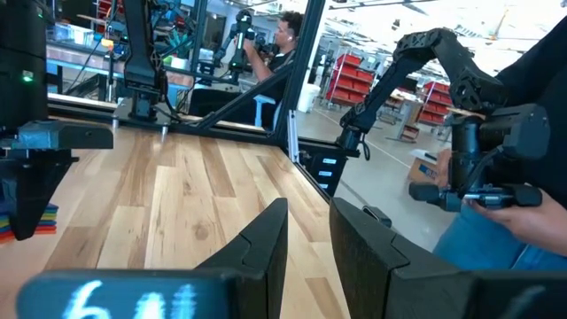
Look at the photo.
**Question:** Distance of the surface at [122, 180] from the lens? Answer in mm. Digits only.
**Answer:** 456

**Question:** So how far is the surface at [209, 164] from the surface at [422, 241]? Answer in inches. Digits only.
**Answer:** 87.1

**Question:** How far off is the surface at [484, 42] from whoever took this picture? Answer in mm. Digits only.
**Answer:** 4218

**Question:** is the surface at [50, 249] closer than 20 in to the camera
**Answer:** yep

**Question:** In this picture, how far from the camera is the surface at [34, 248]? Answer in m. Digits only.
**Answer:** 0.294

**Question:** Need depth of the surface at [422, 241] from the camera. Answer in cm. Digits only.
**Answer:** 230.3

